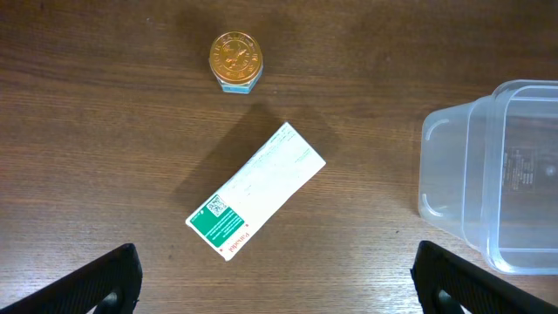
For my lab report, what is the width of the gold lid? A rough figure will do.
about 39 mm
Compute the depth of the gold lid in camera coordinates. A rough figure will do.
about 214 mm
